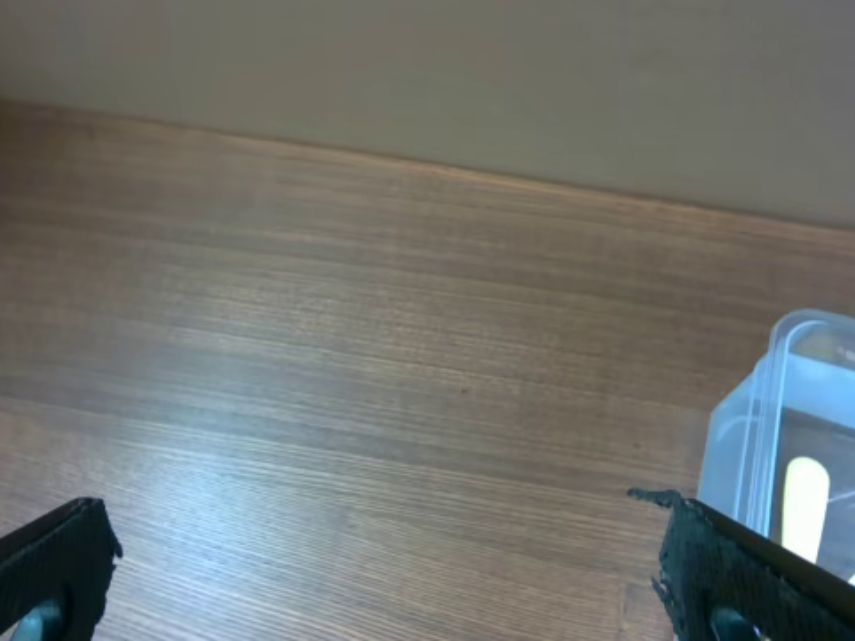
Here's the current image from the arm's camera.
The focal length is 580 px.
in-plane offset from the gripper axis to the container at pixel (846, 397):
right by 25.8 cm, down by 10.9 cm
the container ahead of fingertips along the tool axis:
20.2 cm
